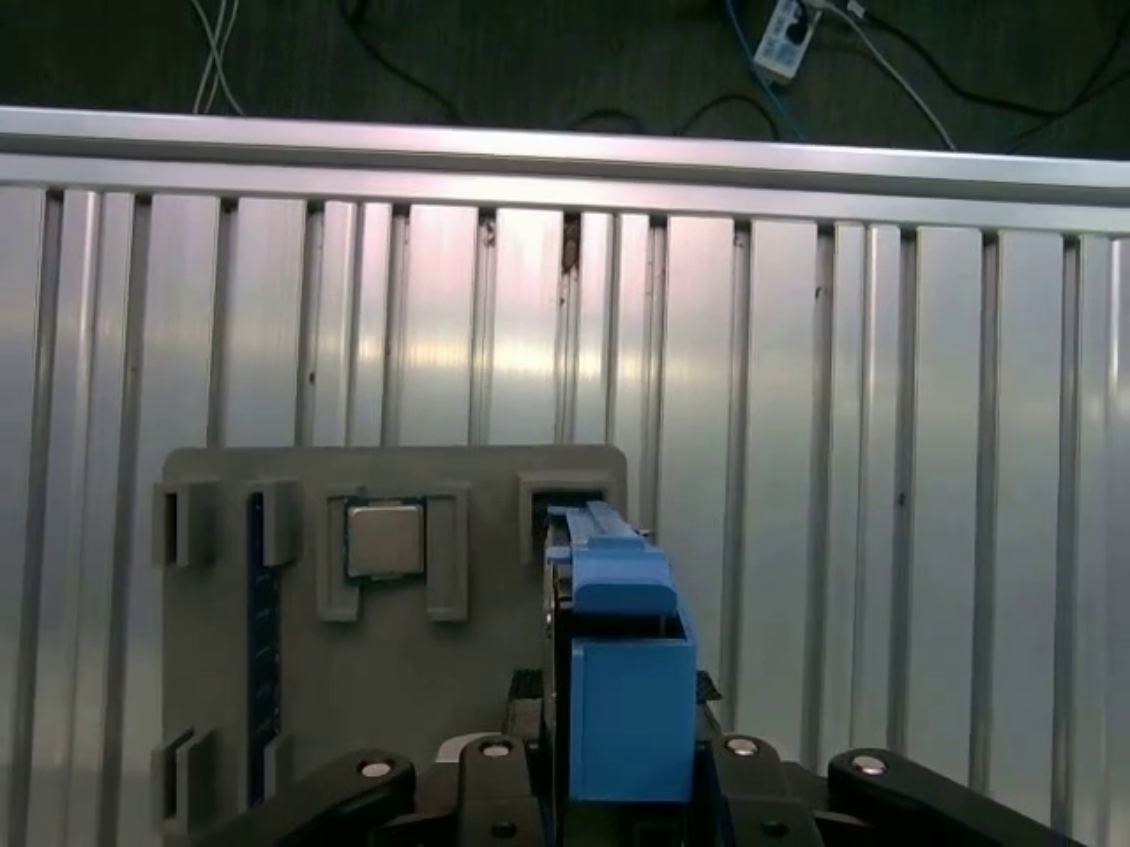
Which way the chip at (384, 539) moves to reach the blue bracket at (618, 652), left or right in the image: right.
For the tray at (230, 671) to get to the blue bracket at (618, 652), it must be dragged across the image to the right.
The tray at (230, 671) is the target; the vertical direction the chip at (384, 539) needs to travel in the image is down.
